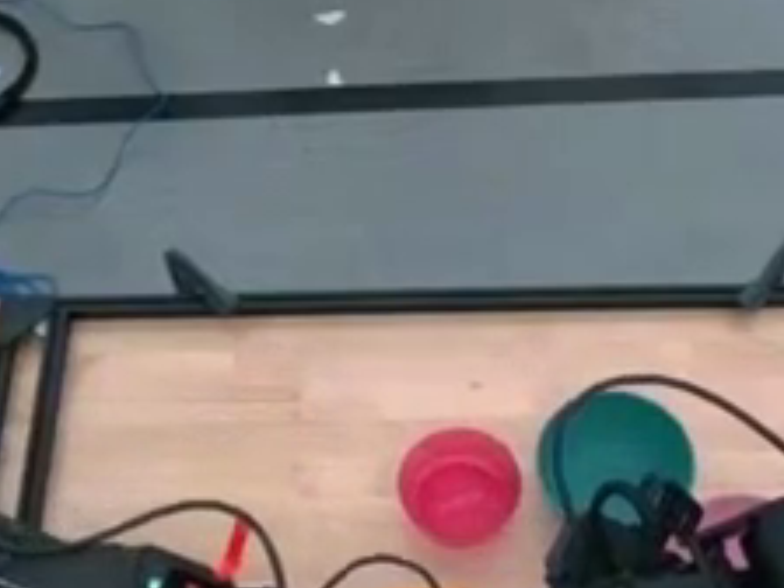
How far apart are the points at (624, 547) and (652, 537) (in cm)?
6.5
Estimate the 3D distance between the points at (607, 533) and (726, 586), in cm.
10.8
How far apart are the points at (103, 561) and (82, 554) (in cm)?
1.4
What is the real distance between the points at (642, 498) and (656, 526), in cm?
2.5
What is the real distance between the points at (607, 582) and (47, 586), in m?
0.356
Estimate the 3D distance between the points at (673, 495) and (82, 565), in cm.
41.3
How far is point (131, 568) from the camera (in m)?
0.740
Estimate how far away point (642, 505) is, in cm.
80.3
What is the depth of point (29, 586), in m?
0.709
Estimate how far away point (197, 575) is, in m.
0.776
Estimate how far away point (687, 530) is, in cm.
81.8
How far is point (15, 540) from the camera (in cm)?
71.0
